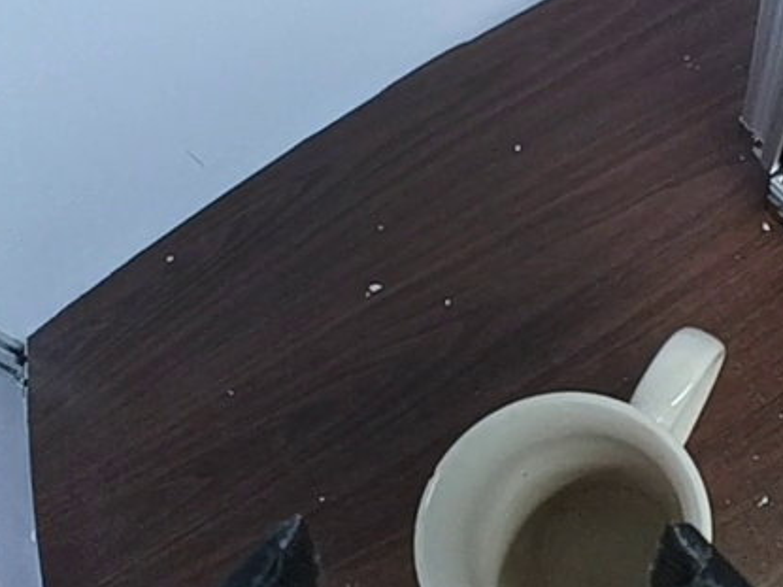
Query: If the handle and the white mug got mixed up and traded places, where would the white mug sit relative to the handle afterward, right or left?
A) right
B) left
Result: A
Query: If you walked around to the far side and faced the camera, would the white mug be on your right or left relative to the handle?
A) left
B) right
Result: B
